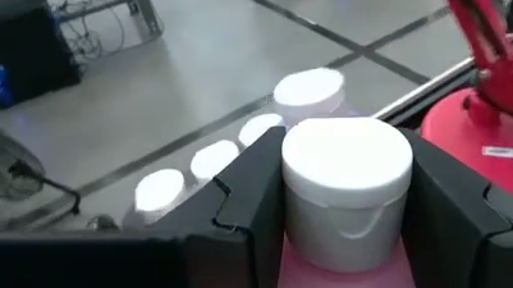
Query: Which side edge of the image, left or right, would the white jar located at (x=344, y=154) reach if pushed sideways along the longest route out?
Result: left
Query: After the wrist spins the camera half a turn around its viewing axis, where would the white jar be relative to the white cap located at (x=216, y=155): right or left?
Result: left
